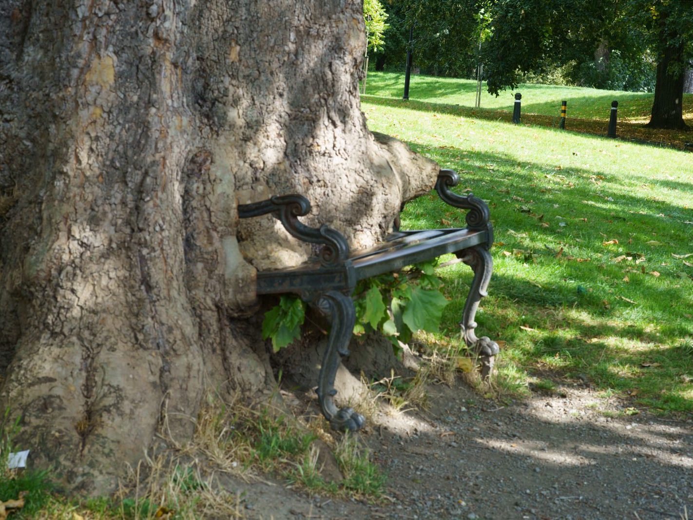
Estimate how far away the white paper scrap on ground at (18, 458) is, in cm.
310.5
